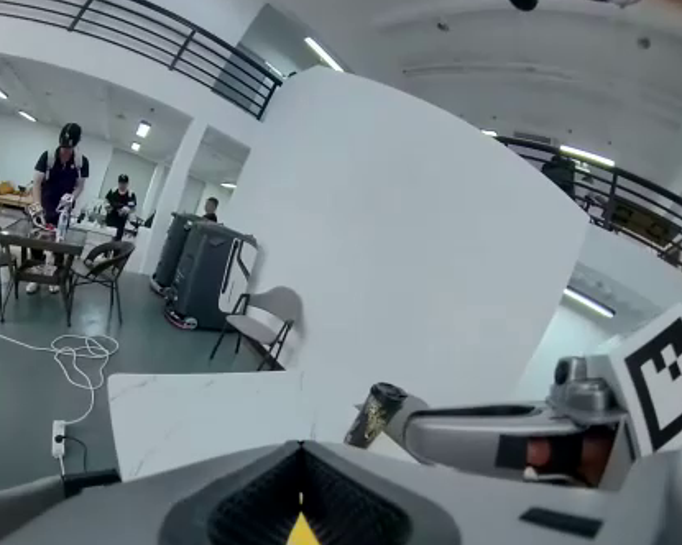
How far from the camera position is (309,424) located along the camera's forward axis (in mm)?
567

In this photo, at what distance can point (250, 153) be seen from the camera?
3.554 m

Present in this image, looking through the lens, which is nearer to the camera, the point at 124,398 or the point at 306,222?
the point at 124,398

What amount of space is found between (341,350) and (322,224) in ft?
3.744

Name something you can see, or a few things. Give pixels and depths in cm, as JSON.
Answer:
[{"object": "corn cob", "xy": [303, 539], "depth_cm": 25.0}]

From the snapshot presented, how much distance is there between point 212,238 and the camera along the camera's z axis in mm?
2077

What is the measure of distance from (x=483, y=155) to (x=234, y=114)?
11.014ft

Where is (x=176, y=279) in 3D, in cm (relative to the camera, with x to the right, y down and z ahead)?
(-163.6, 2.4, 216.9)

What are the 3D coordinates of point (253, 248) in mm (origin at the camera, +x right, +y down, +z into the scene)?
(-883, -264, 2467)

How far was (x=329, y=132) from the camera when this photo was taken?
8.447 ft

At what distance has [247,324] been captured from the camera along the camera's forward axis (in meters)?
1.865

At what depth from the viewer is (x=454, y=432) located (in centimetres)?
11.5

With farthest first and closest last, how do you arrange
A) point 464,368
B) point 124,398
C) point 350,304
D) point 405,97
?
point 405,97 > point 350,304 > point 464,368 > point 124,398

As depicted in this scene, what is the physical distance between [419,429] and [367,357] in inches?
65.24

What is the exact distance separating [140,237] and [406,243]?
567.2 centimetres

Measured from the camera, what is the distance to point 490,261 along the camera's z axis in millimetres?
1428

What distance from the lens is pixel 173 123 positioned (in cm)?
327.5

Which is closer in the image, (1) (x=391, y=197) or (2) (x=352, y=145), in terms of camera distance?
(1) (x=391, y=197)
